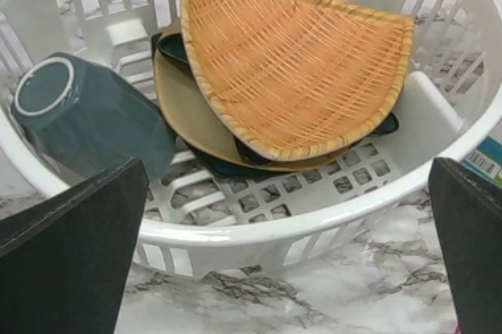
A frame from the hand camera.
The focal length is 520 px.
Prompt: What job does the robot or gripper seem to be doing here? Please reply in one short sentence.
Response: It seems to be putting items into a white plastic basket or taking them out.

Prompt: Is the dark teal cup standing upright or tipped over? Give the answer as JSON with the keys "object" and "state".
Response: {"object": "dark teal cup", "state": "tipped over"}

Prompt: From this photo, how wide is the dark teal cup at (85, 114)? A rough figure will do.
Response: 8 cm.

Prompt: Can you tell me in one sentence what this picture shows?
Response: A gripper is held over a white plastic basket on a marble-patterned surface, with a dark teal cup, an orange woven piece and some dark-edged items inside the basket.

